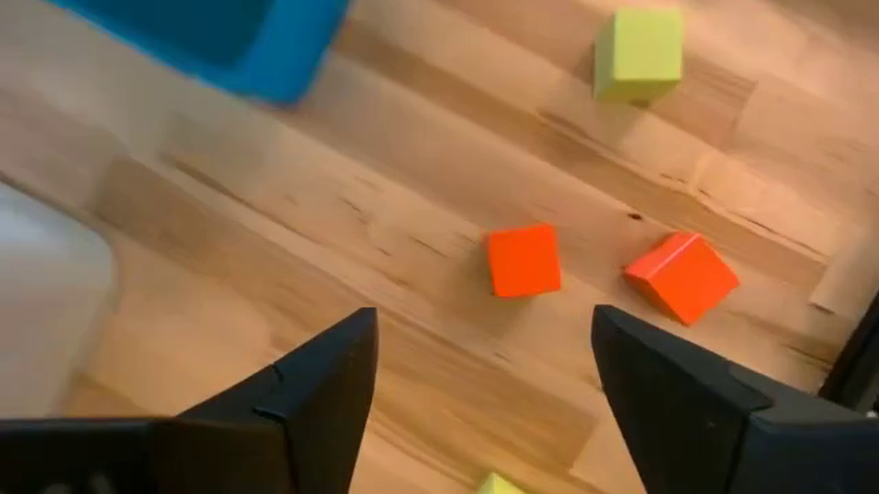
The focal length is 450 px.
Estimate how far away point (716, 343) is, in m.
0.23
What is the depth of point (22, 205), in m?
0.23
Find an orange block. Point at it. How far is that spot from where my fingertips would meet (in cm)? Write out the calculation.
Where the fingertips would meet: pixel (489, 325), depth ≈ 10.9 cm
Orange block: pixel (681, 276), depth ≈ 19.6 cm
Forward = object depth - fingertip depth = 19.6 - 10.9 = 8.7 cm
Right of the fingertips ≈ 9.4 cm
Down from the fingertips ≈ -0.6 cm
Total distance = √(forward² + right² + down²) = √(8.7² + 9.4² + (-0.6)²) = 12.8 cm
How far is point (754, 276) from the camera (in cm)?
22.6
